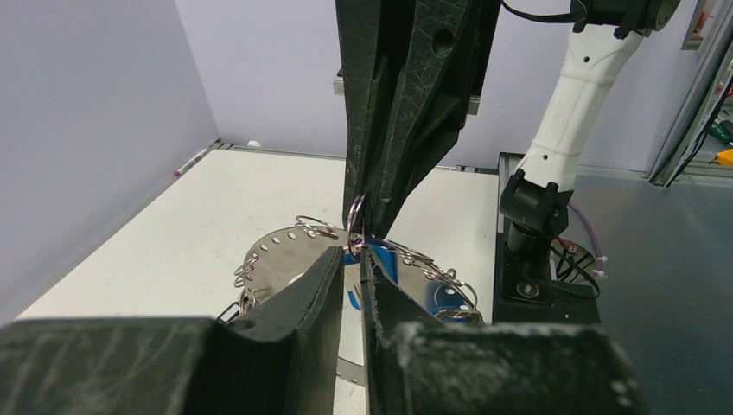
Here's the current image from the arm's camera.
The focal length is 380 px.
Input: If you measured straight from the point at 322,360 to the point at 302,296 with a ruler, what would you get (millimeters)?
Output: 16
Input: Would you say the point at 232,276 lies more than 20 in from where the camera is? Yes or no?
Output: yes
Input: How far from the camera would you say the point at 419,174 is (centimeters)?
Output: 17.7
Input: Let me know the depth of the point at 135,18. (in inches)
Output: 29.2
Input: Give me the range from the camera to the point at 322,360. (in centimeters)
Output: 8.5
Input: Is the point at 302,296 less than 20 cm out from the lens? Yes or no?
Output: yes
